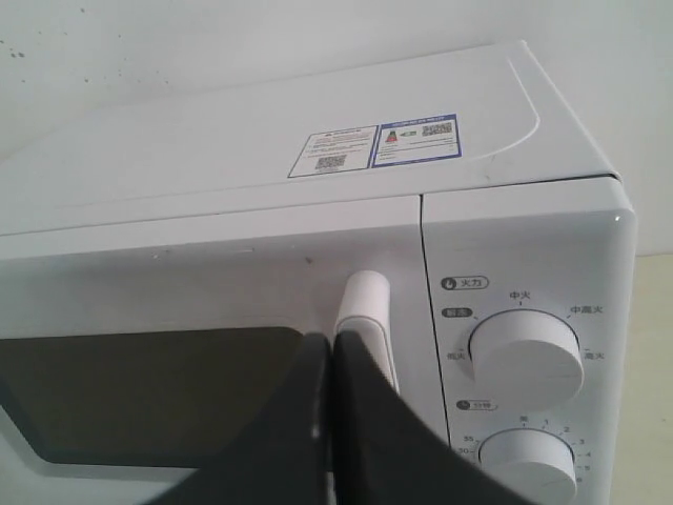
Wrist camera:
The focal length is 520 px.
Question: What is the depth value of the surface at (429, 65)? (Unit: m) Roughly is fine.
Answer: 0.45 metres

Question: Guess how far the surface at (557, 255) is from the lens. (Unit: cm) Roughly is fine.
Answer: 21 centimetres

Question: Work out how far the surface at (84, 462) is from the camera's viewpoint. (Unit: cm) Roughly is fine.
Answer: 36 centimetres

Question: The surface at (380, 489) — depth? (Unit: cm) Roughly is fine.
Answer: 6 centimetres

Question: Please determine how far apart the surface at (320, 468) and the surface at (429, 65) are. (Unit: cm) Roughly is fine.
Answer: 42 centimetres

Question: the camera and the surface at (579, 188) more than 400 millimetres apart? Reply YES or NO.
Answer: NO

